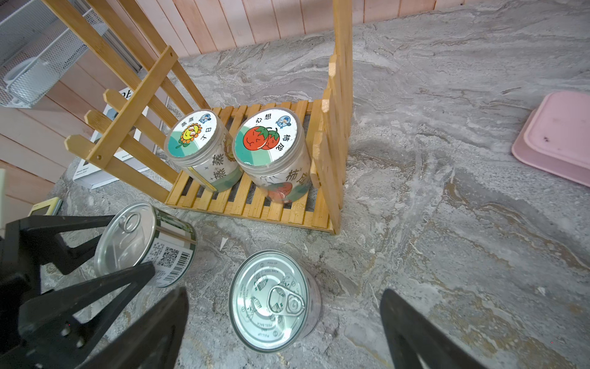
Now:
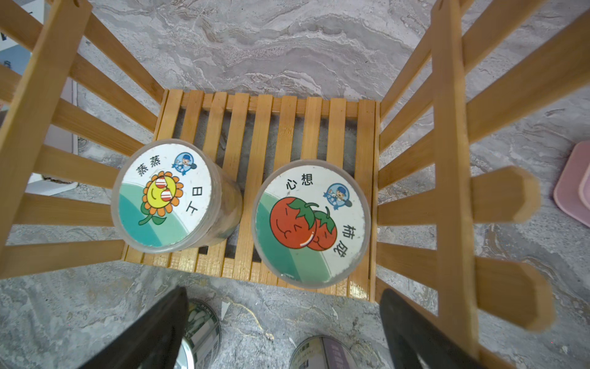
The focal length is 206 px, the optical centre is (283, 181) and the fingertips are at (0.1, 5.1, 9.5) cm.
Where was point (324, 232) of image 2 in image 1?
[272, 140]
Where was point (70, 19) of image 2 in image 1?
[167, 61]
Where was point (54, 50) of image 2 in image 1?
[157, 72]
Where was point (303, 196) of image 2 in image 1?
[264, 124]
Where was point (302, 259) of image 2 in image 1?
[257, 155]
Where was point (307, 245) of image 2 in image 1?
[261, 147]
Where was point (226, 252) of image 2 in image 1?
[228, 197]
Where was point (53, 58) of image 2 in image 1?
[156, 76]
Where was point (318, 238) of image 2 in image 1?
[268, 143]
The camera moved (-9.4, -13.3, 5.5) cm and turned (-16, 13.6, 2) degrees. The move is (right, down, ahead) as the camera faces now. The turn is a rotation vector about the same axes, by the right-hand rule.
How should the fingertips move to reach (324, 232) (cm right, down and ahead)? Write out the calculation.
Match in image 1: (272, 140)
Lens distortion: small
Corrected for the turn = (272, 140) rotated by (16, -13.6, -2) degrees = (214, 72)
Disparity in y = 72 − 232 = -160 px
Pixels from centre = 72 − 181 = -109 px
Depth = (focal length × move down − pixels from centre × move ahead) / disparity = (206 × (-13.3) − (-109) × 5.5) / (-160) = (-2739.8 − (-599.5)) / (-160) = -2140.3 / (-160) = 13.4 cm
Right of the camera ≈ 2.7 cm
Down from the camera ≈ 3.1 cm
Offset = (right, down, depth) − fingertips = (2.7, 3.1, 13.4) − (0.1, 5.1, 9.5) = (2.6, -2.0, 3.9) cm
Would closing now pinch that exact spot? no
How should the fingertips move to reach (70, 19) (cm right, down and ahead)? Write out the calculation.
Match in image 1: (167, 61)
Lens distortion: small, but non-square pixels can throw off triangulation
Depth by eye ≈ 16.0 cm
Right of the camera ≈ -16.6 cm
Down from the camera ≈ -11.8 cm
Offset = (right, down, depth) − fingertips = (-16.6, -11.8, 16.0) − (0.1, 5.1, 9.5) = (-16.7, -16.9, 6.5) cm
Would closing now pinch that exact spot? no
